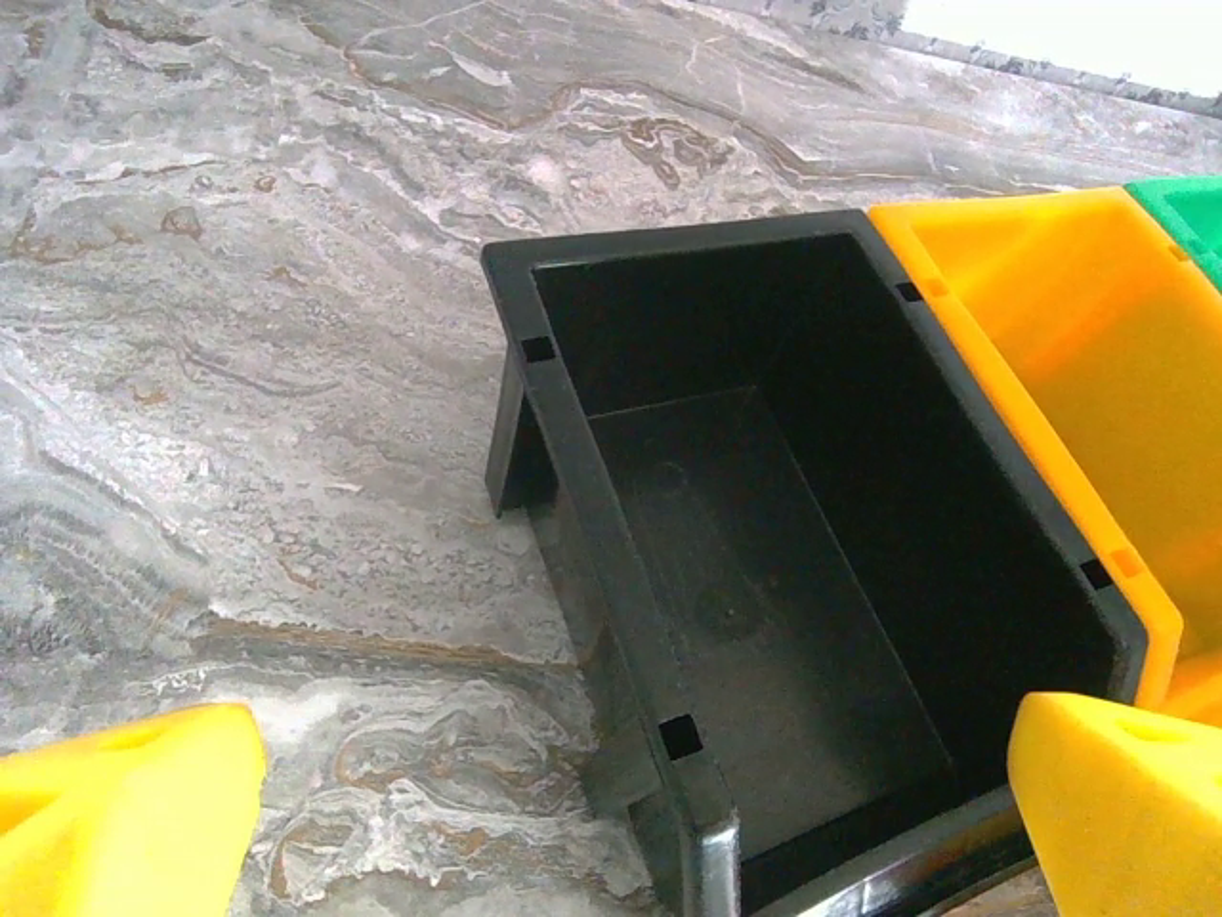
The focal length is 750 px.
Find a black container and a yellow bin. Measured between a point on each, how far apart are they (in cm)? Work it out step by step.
Black container: pixel (821, 577), depth: about 24.8 cm
Yellow bin: pixel (1083, 319), depth: about 28.0 cm
Difference across the image: about 14.2 cm
Depth difference = 28.0 - 24.8 = 3.2 cm
Total distance = sqrt(difference across the image^2 + depth difference^2) = sqrt(14.2^2 + 3.2^2) = 14.6 cm
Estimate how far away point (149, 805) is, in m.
0.073
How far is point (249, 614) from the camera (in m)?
0.205
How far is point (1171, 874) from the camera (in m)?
0.067
